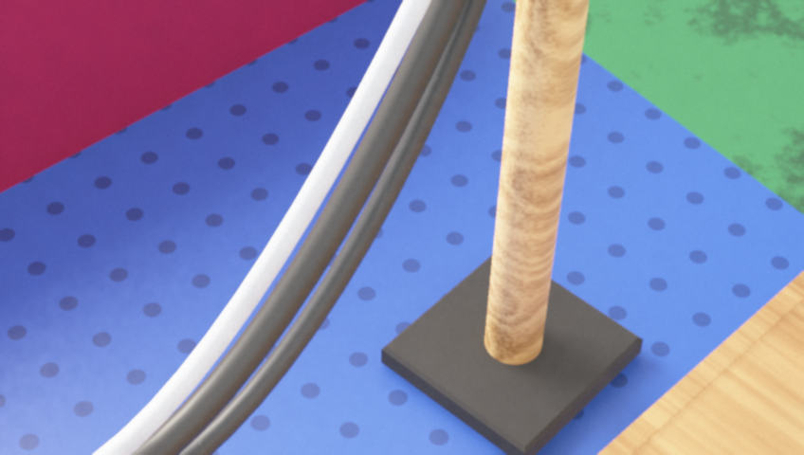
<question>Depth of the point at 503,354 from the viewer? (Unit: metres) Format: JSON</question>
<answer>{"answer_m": 0.835}</answer>
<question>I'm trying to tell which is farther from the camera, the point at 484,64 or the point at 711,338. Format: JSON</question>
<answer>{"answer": "point at 484,64"}</answer>
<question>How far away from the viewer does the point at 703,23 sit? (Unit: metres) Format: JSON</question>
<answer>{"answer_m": 2.240}</answer>
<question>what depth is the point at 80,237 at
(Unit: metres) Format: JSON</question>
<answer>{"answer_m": 0.912}</answer>
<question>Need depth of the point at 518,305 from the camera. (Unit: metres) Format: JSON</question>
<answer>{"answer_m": 0.805}</answer>
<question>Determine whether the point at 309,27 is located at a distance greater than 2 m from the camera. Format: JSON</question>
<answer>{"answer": false}</answer>
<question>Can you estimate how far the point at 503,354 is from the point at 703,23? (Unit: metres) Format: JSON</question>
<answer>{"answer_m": 1.490}</answer>
